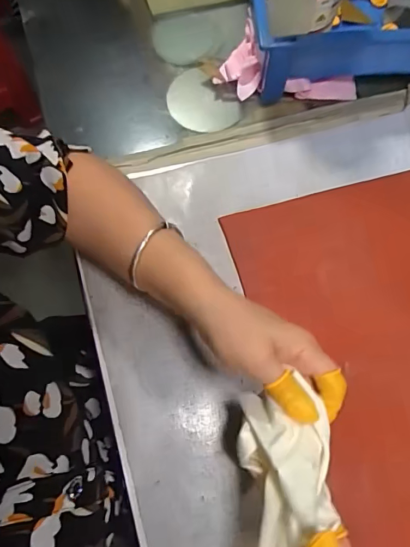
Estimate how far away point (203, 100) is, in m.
0.498
